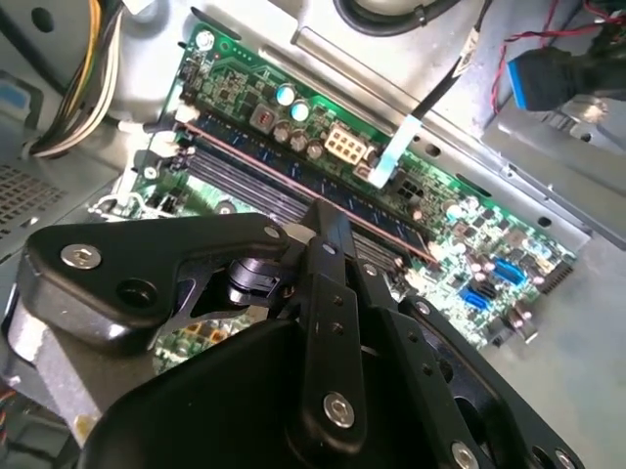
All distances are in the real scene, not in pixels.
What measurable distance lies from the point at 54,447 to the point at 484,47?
316mm

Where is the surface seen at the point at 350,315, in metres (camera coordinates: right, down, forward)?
(0.009, 0.019, 0.089)

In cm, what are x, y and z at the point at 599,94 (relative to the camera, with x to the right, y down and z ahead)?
(10.1, -4.9, 13.4)

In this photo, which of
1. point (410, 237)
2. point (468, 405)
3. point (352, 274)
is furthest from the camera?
point (410, 237)

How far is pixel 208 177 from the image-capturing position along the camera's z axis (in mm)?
201

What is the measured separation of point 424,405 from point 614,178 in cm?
10.2

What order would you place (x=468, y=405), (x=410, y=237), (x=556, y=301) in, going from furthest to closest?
(x=556, y=301), (x=410, y=237), (x=468, y=405)

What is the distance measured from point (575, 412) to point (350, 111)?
0.628ft

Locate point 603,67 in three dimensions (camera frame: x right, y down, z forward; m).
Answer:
(0.100, -0.057, 0.132)

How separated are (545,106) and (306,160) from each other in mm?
106

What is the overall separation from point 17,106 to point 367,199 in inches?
7.42

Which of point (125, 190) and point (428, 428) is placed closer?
point (428, 428)

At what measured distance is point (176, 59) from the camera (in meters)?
0.19

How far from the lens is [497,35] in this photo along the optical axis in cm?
18.5

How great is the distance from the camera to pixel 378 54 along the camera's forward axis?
0.624 feet

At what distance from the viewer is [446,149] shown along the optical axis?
21.0 centimetres

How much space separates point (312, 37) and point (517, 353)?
8.67 inches

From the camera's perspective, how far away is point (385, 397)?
0.08m

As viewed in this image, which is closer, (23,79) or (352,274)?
(352,274)

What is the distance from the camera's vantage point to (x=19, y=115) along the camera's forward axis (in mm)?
200

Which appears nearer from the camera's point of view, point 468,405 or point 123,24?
point 468,405

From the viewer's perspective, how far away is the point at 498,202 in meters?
0.22

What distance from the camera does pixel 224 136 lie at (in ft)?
0.57
